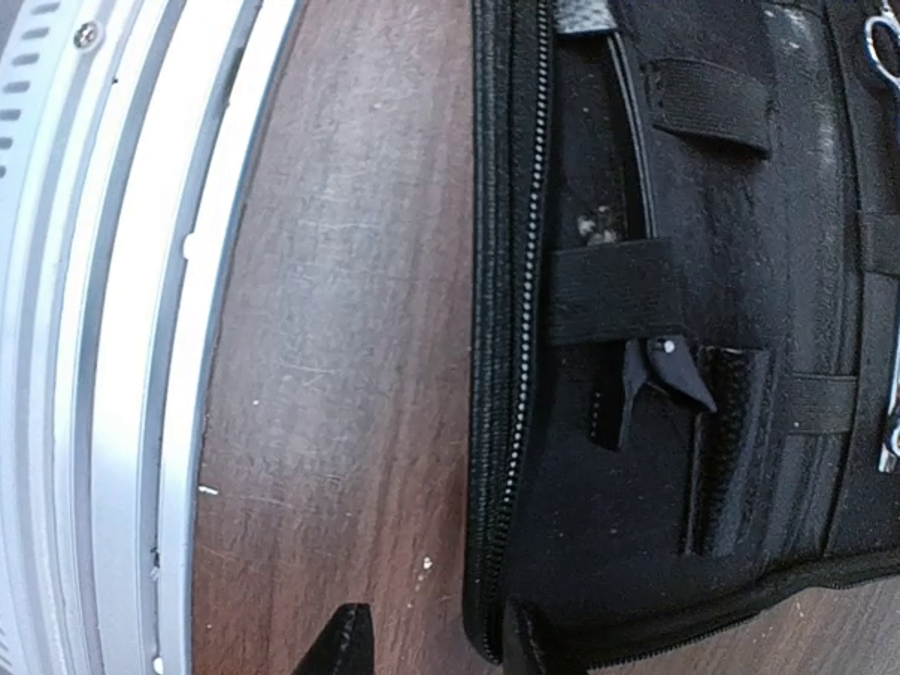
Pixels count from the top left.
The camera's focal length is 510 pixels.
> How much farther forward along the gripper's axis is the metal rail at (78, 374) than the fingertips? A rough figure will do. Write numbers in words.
sixty millimetres
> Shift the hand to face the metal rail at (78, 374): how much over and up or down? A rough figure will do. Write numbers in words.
one hundred fifteen millimetres left, twenty-seven millimetres up
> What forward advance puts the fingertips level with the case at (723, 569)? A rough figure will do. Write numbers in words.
twenty-five millimetres
